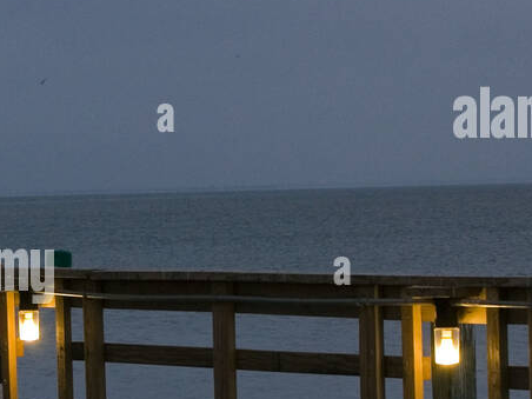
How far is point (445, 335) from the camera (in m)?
8.19
